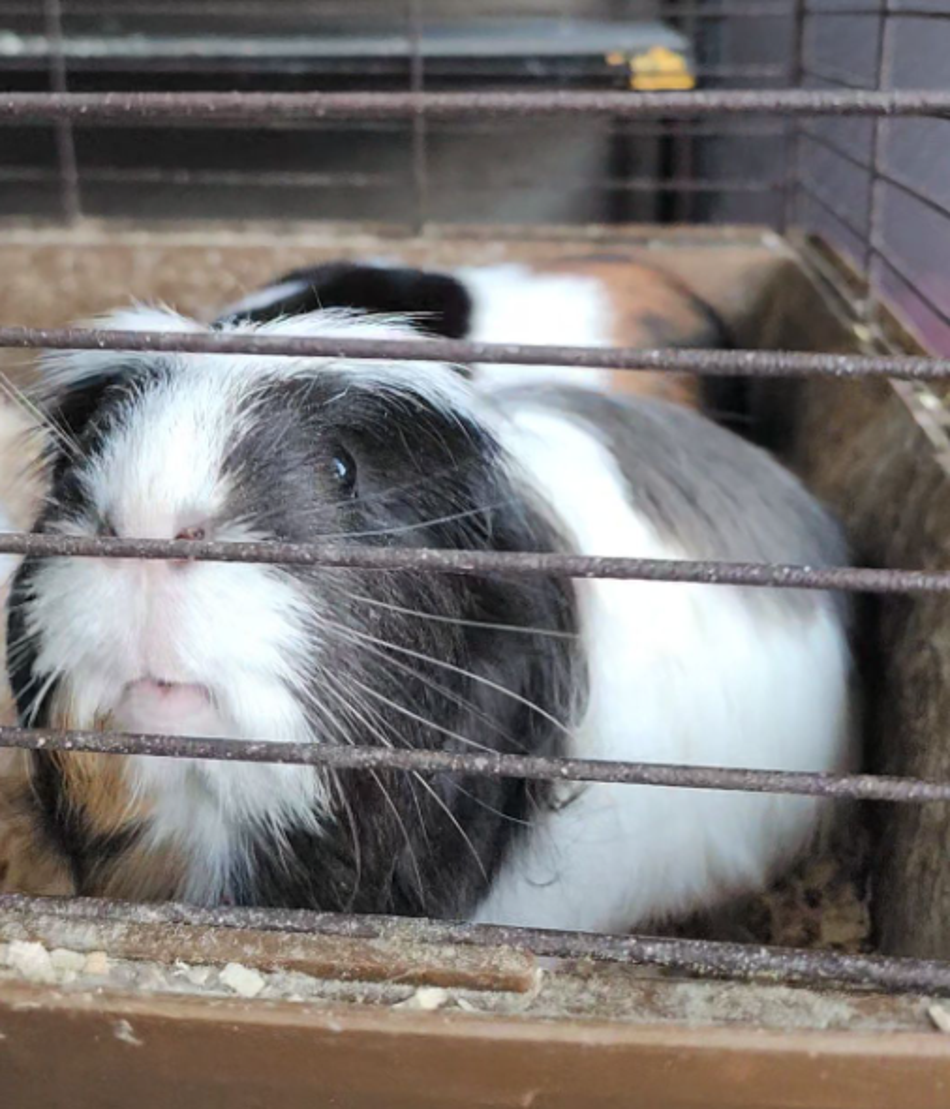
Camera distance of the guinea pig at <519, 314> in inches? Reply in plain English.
I'd say 25.6 inches.
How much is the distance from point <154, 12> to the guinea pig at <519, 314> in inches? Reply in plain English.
13.8 inches
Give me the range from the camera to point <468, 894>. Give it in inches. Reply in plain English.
It's about 17.2 inches away.
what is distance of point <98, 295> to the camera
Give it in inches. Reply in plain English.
Around 27.7 inches.
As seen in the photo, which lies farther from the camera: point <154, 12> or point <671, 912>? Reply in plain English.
Point <154, 12> is the more distant one.
